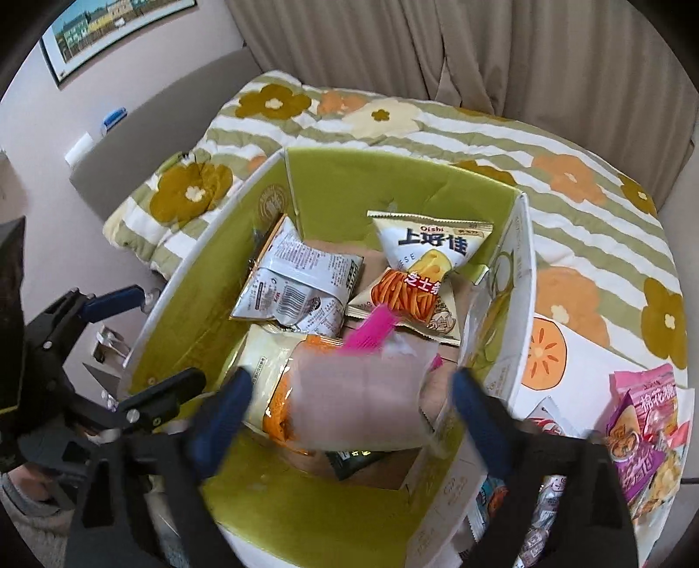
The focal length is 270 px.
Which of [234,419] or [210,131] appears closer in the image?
[234,419]

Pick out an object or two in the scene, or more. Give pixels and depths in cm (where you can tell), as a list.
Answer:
- pale pink bag (358, 393)
- cheese-stick bag (432, 258): 20.4 cm
- green cardboard box (349, 174): 25.1 cm

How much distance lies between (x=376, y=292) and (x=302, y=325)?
7.4 cm

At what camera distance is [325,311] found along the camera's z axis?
23.9cm

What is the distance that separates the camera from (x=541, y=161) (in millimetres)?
607

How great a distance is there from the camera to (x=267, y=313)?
0.776 ft

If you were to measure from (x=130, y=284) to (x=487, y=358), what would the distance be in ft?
4.19

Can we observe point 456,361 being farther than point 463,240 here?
Yes

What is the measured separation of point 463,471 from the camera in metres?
0.12

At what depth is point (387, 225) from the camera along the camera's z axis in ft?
0.74

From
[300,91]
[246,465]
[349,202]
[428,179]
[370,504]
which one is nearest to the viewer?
[370,504]

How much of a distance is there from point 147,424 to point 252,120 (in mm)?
1025

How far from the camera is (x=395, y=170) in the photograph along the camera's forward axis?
0.23m

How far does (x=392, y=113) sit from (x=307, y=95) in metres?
0.40

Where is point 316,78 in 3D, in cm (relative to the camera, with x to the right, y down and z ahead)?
(-17.3, -111.8, 102.6)

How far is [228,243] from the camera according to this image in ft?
0.76

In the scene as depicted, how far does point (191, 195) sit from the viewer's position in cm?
67.7

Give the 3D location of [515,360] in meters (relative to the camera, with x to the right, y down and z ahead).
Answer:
(0.094, 0.036, 0.129)
